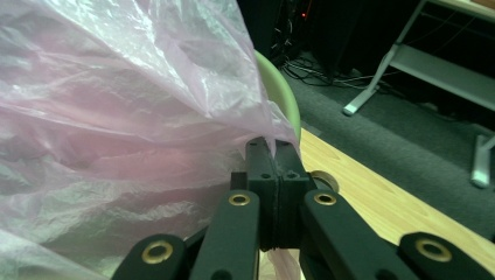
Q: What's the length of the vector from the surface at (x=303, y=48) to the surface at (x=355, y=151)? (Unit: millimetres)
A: Between the surface at (x=303, y=48) and the surface at (x=355, y=151), the distance is 1038 millimetres.
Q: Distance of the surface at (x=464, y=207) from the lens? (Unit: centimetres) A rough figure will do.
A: The distance from the camera to the surface at (x=464, y=207) is 126 centimetres.
